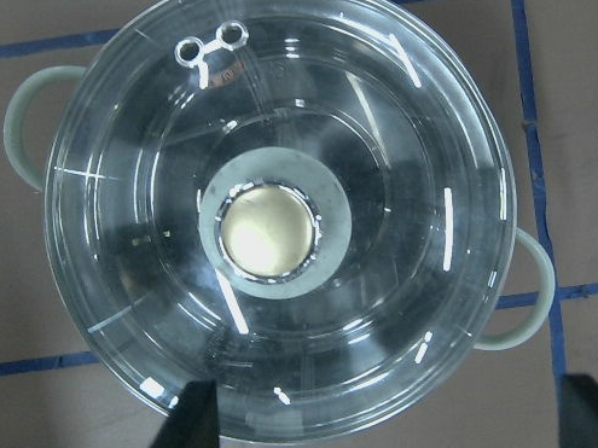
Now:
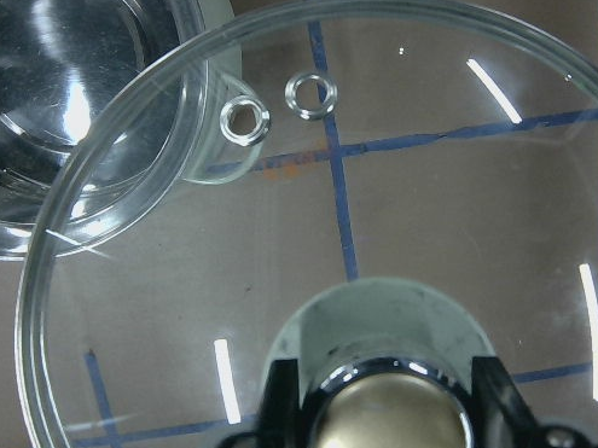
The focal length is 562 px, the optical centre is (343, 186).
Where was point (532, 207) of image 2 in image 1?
out of view
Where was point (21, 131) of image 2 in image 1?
hidden
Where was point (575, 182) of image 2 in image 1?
out of view
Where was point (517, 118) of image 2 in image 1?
out of view
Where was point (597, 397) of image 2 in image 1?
out of view
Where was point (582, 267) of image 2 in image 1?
out of view
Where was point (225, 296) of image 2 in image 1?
out of view
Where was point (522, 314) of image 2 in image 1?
out of view
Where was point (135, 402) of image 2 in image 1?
out of view
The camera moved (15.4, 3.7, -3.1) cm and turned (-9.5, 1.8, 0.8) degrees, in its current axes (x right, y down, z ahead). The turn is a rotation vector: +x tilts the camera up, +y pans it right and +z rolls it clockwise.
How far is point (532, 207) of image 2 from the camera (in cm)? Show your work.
Same point in image 1: out of view, so can't triangulate
Depth ≈ 48.9 cm
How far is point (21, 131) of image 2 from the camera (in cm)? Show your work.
Same point in image 1: hidden, so can't triangulate
Depth ≈ 42.2 cm
